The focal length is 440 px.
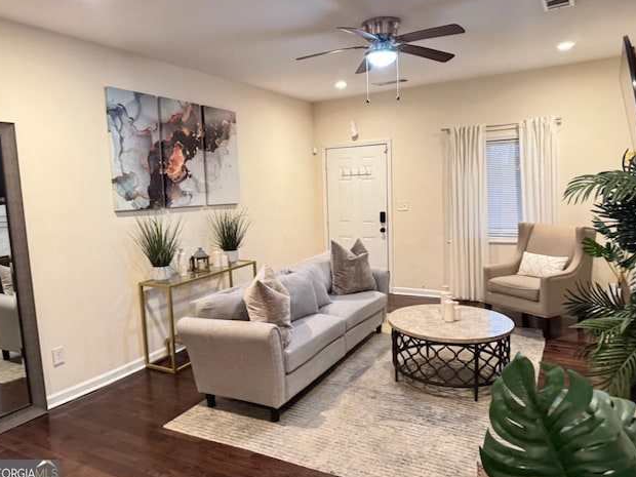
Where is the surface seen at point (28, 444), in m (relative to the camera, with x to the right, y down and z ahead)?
(-1.77, 1.26, 2.66)

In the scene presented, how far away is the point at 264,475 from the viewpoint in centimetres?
229

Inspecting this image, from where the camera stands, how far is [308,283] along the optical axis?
3.70 m

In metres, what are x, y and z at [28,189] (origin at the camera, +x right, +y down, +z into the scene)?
(-2.00, -0.34, 3.01)

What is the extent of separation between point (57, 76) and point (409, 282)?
183 inches

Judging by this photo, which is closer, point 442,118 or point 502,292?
point 502,292

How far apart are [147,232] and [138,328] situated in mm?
854

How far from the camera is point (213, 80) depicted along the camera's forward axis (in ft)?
15.4

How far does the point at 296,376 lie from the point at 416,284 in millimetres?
3468

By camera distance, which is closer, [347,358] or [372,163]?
[347,358]

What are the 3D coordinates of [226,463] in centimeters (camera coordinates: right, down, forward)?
(-50, 123, 240)

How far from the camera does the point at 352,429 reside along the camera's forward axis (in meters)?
2.71

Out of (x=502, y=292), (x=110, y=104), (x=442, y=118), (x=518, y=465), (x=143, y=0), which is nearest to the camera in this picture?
(x=518, y=465)

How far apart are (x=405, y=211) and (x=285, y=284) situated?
3.00 m

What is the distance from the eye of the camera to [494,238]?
5505 mm

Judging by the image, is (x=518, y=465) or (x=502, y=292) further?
(x=502, y=292)

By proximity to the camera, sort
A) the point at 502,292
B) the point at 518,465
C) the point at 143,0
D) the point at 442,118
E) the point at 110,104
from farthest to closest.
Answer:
the point at 442,118, the point at 502,292, the point at 110,104, the point at 143,0, the point at 518,465

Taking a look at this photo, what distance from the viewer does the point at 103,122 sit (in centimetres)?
352

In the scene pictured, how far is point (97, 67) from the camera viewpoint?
3.48 meters

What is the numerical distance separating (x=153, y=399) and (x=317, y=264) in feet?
6.10

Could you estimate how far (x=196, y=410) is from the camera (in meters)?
3.02

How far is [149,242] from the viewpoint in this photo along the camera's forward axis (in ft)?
12.5

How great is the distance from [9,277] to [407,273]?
457 centimetres
